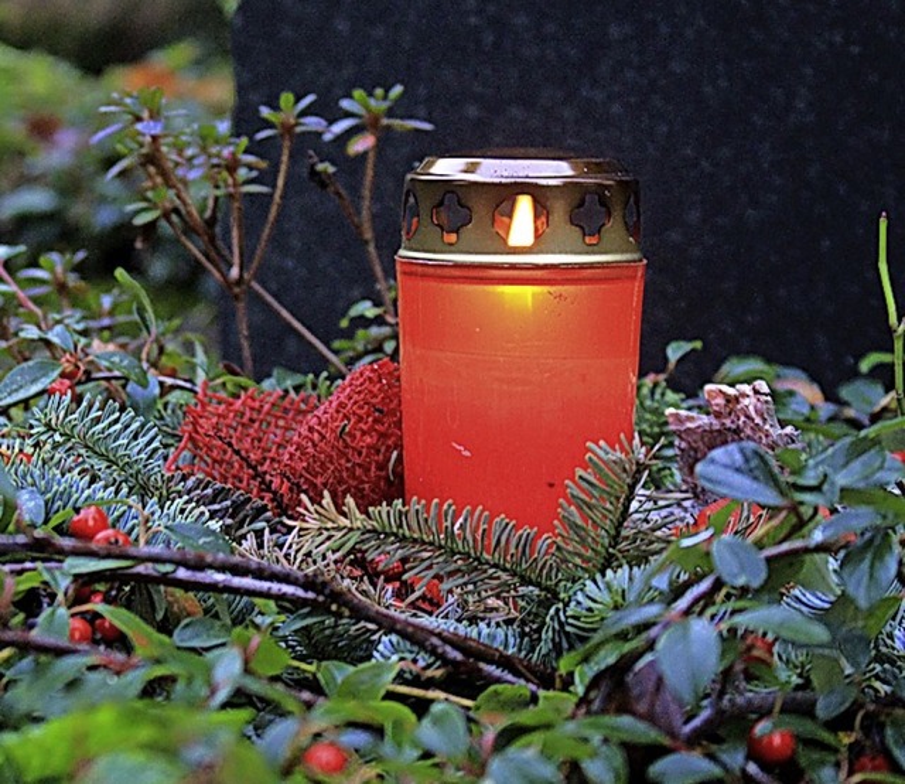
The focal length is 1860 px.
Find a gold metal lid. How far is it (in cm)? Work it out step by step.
Location: (518, 201)
Opposite edges: (405, 210), (639, 210)
Span in the image = 639 − 405 = 234 px
Real span ≈ 6.6 cm
Distance from the camera = focal length × real span ÷ span in the image = 1860 × 6.6 ÷ 234 = 52.5 cm
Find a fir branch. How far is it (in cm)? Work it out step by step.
Location: (436, 548)
Opposite edges: (292, 522), (557, 571)
Span in the image = √((557 − 292)² + (571 − 522)²) = 269 px
Real span ≈ 6.9 cm
Distance from the camera = focal length × real span ÷ span in the image = 1860 × 6.9 ÷ 269 = 47.7 cm
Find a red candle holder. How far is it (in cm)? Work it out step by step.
Location: (515, 326)
Opposite edges: (495, 512), (535, 153)
Span in the image = √((535 − 495)² + (512 − 153)²) = 361 px
Real span ≈ 10.4 cm
Distance from the camera = focal length × real span ÷ span in the image = 1860 × 10.4 ÷ 361 = 53.6 cm
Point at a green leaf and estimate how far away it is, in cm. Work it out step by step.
Location: (782, 624)
Opposite edges: (731, 616), (832, 636)
Span in the image = √((832 − 731)² + (636 − 616)²) = 103 px
Real span ≈ 2.2 cm
Distance from the camera = focal length × real span ÷ span in the image = 1860 × 2.2 ÷ 103 = 39.7 cm
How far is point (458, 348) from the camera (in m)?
0.537
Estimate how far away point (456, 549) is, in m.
0.472
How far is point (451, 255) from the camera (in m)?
0.528
